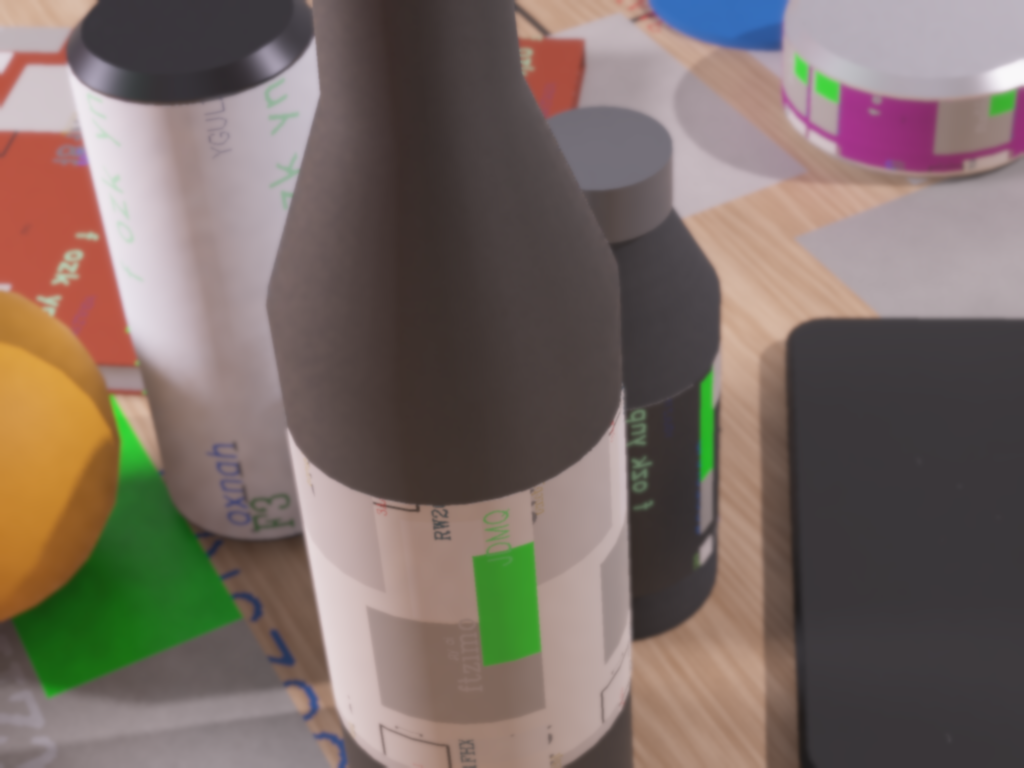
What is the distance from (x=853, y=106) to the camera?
1.883ft

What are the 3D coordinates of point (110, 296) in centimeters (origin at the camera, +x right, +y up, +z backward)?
(-11.1, 2.4, -54.6)

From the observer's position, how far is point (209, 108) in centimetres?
40.0

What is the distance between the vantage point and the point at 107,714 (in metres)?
0.447

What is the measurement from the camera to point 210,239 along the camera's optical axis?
0.421 meters

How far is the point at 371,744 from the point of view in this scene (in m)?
0.380

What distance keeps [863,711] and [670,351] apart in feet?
0.299

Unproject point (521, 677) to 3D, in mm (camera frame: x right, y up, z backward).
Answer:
(2, -53, -357)

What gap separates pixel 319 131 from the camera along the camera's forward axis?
307mm

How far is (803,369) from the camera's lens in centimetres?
51.1

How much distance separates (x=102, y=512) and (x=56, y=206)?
0.156 metres

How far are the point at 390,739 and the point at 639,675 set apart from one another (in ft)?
0.294

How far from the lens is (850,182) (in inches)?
23.08

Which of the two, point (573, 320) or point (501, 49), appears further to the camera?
point (573, 320)

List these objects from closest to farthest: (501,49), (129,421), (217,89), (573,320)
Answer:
(501,49)
(573,320)
(217,89)
(129,421)

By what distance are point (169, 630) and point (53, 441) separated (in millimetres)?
59

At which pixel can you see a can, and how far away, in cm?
[202, 230], 41.9 cm

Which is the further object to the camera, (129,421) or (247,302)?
(129,421)
